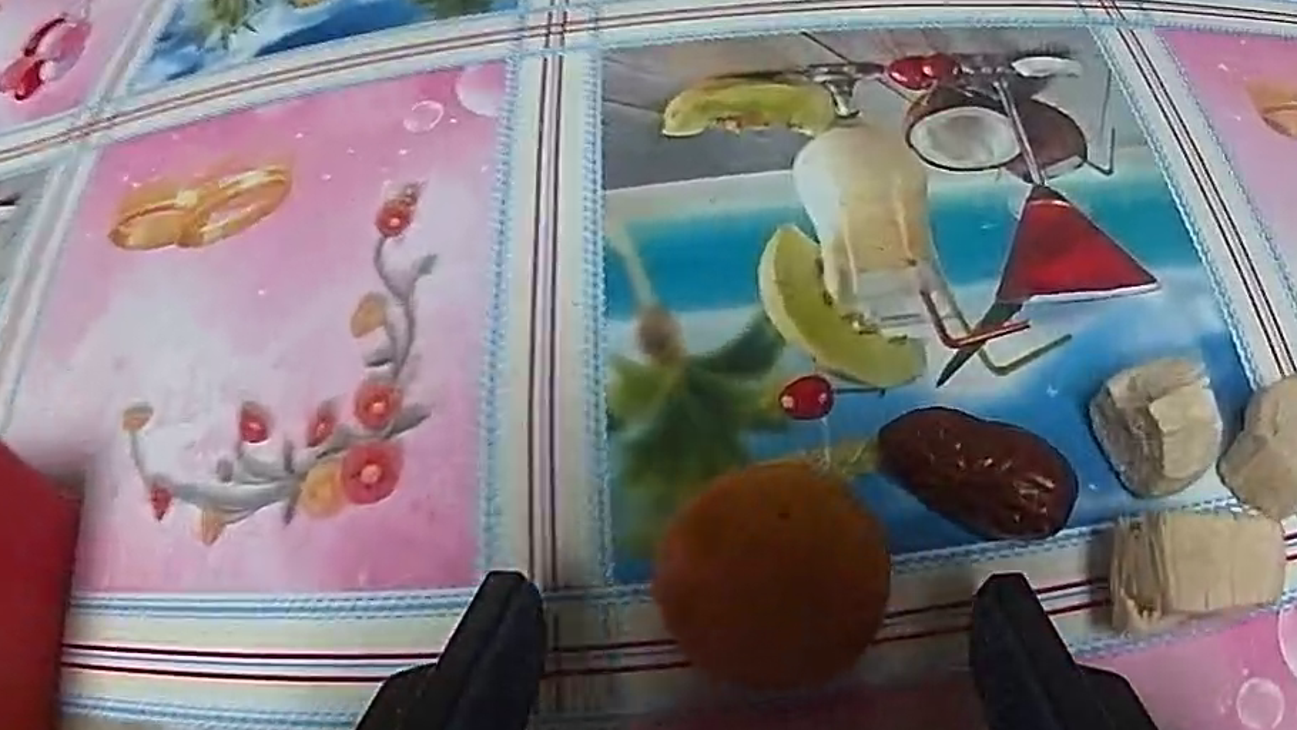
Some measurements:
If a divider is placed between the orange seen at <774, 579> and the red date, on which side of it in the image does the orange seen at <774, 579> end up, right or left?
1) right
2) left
2) left
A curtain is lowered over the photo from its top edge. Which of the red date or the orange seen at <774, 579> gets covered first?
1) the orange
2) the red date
2) the red date
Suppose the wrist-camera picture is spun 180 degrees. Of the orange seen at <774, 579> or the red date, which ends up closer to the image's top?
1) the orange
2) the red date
1) the orange
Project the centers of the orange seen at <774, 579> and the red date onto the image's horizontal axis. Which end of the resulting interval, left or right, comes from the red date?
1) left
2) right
2) right
